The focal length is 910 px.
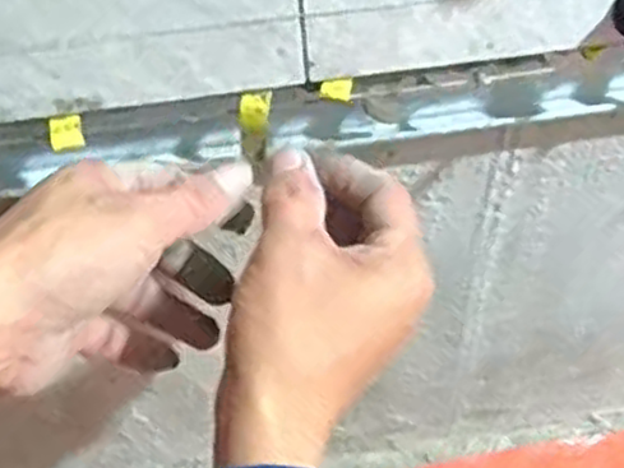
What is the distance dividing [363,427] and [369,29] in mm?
366

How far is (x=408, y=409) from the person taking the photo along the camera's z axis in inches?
26.18

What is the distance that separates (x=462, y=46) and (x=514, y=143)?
9.7cm

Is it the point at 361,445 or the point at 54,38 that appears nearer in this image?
the point at 54,38

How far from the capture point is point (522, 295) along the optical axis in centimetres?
57.7

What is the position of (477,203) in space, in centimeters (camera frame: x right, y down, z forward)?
(9.2, -1.7, 50.4)

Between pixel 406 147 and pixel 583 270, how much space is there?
17.4 centimetres

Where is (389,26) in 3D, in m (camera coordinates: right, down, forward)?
(0.032, -0.086, 0.381)

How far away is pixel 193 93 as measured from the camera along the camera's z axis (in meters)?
0.393

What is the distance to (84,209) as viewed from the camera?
32.4 cm

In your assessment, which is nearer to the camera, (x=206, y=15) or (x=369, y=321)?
(x=369, y=321)

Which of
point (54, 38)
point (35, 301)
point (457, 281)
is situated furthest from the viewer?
point (457, 281)

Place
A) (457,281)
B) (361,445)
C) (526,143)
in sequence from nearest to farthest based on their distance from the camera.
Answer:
(526,143) < (457,281) < (361,445)

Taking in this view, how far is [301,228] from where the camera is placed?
34.0 centimetres

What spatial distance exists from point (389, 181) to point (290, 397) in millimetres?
105

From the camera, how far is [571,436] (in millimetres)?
692

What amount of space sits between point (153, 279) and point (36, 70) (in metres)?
0.098

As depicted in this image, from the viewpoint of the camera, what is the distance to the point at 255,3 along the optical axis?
0.365m

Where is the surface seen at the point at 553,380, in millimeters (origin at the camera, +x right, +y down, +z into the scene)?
(178, 108, 660)

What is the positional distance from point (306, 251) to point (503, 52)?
0.139 m

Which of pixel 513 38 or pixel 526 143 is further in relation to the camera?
pixel 526 143

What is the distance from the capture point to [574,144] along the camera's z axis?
1.580 feet

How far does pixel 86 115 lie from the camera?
398 millimetres
